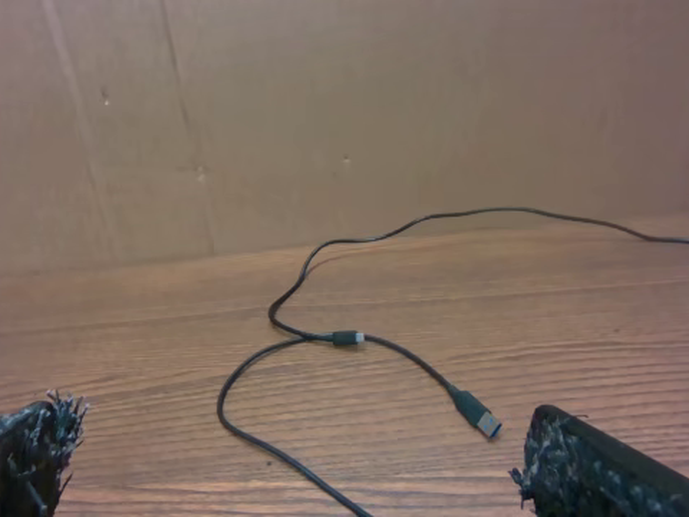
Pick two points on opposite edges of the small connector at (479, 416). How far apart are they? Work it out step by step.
Physical span ~ 4.9 cm
Opposite edges: (450, 387), (497, 434)
Apparent span = sqrt((497 - 450)**2 + (434 - 387)**2) = 66 px
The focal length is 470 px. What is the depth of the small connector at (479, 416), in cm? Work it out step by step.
Distance from the camera = focal length * physical span / apparent span = 470 * 4.9 / 66 = 34.9 cm
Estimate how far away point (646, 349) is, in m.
0.368
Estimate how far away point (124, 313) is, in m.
0.538
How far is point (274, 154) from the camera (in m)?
0.596
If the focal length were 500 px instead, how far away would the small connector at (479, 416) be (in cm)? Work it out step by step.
Distance from the camera = focal length * physical span / apparent span = 500 * 4.9 / 66 = 37.1 cm
